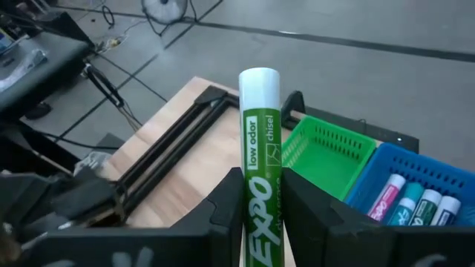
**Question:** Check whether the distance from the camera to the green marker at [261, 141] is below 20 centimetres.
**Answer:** Yep.

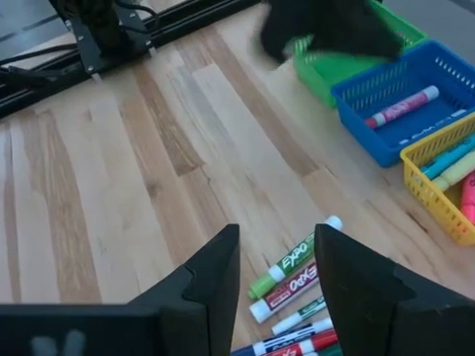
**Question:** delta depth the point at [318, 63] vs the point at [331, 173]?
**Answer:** About 10.0 centimetres.

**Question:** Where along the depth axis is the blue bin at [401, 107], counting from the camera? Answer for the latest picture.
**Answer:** About 39.7 centimetres.

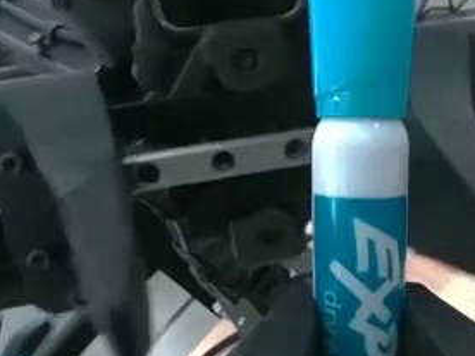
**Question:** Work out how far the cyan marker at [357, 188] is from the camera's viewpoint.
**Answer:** About 8.6 centimetres.

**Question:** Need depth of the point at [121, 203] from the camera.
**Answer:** About 10.9 centimetres.

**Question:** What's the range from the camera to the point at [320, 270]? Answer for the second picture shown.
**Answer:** About 9.7 centimetres.

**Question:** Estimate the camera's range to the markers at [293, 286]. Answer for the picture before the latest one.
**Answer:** About 31.1 centimetres.

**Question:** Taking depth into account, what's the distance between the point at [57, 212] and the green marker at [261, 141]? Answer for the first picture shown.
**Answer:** About 13.0 centimetres.

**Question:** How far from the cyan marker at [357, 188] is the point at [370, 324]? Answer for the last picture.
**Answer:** About 2.2 centimetres.

